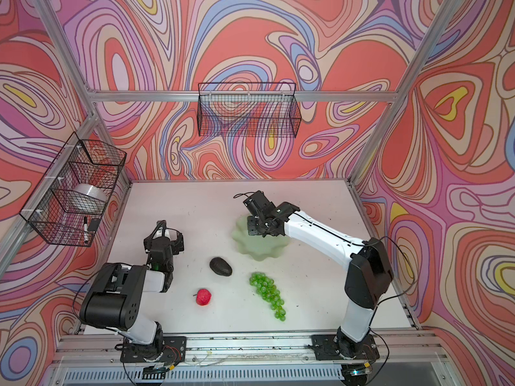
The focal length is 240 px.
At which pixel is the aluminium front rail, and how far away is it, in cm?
(76, 348), 75.9 cm
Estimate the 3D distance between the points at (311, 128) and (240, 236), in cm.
57.2
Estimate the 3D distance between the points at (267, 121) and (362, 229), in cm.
65.2
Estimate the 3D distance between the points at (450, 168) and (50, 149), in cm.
123.4
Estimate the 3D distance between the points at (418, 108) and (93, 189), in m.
1.158
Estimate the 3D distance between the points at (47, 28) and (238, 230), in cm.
92.7
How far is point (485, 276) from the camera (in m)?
0.621
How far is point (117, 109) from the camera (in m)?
0.966
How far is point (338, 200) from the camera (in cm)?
116.9
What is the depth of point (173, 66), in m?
0.864
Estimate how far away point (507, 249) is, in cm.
56.9
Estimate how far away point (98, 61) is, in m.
0.839
